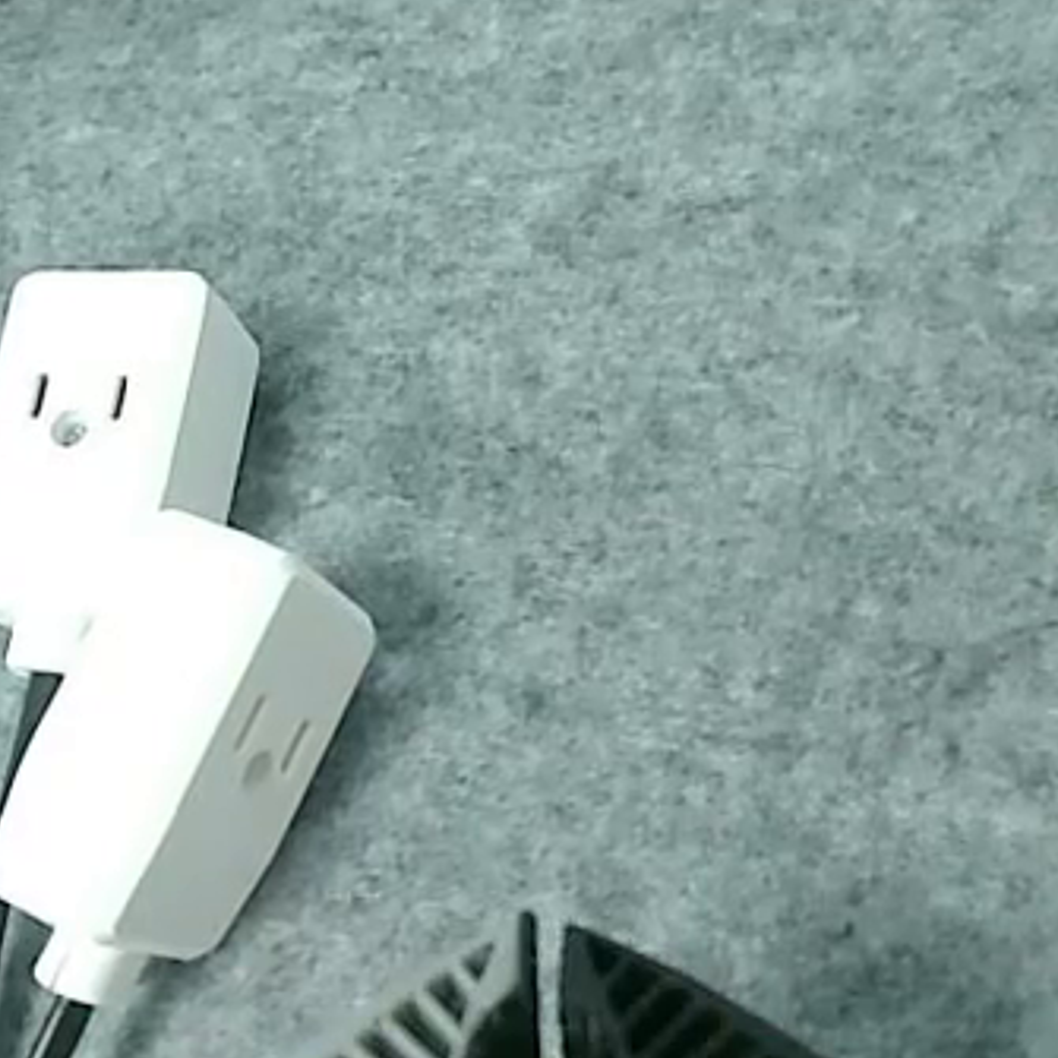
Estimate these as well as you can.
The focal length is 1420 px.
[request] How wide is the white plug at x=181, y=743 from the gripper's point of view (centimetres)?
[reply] Around 3.1 centimetres.
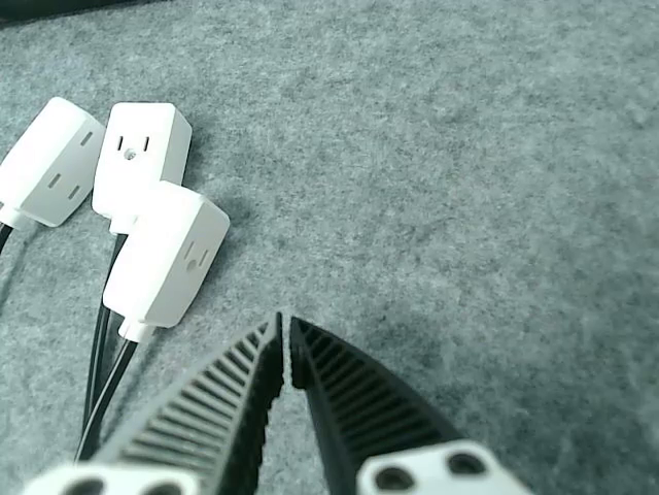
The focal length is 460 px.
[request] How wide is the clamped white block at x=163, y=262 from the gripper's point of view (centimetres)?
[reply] Around 3.1 centimetres.
